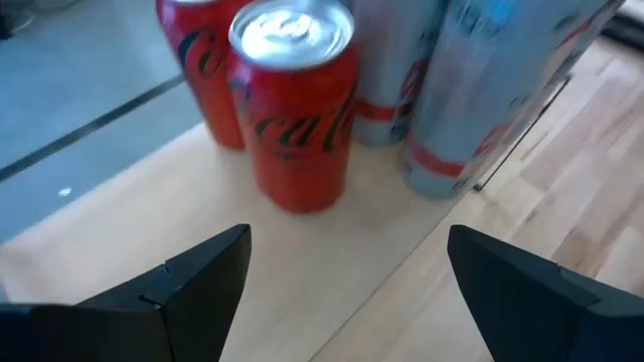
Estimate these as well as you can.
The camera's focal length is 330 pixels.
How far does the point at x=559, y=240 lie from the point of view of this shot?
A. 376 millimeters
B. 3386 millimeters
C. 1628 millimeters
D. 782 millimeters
A
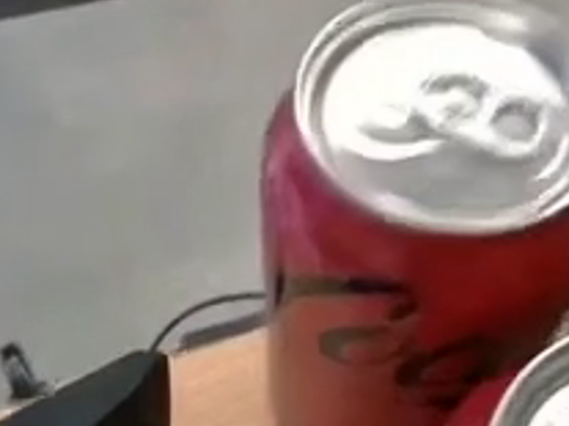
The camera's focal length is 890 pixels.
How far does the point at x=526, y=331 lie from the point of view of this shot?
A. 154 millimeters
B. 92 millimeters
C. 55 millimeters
A
